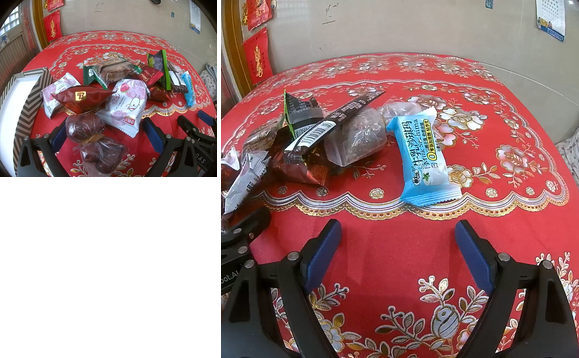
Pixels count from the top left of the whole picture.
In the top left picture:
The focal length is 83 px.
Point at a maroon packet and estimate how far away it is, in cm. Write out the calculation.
Location: (81, 98)
Endpoints: (81, 85), (87, 112)
Apparent span = √((87 - 81)² + (112 - 85)²) = 28 px
Actual span ≈ 3.1 cm
Depth = focal length × actual span / apparent span = 83 × 3.1 / 28 = 9.2 cm
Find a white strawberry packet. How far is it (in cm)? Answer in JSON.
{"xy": [126, 103], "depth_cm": 9.3}
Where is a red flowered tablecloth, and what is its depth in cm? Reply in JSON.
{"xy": [156, 41], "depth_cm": 37.6}
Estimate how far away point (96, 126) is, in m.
0.08
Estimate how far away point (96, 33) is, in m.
0.40
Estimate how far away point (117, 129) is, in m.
0.11
